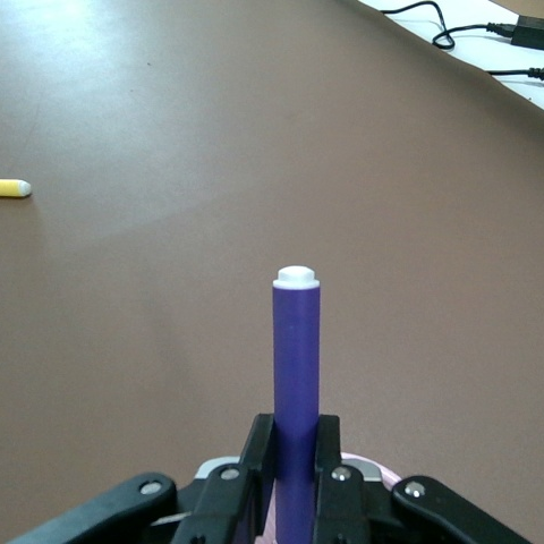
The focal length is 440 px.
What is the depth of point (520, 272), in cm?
37.4
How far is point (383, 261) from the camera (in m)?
0.379
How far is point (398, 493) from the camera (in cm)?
10.8
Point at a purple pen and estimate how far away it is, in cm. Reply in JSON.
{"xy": [295, 291], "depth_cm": 14.1}
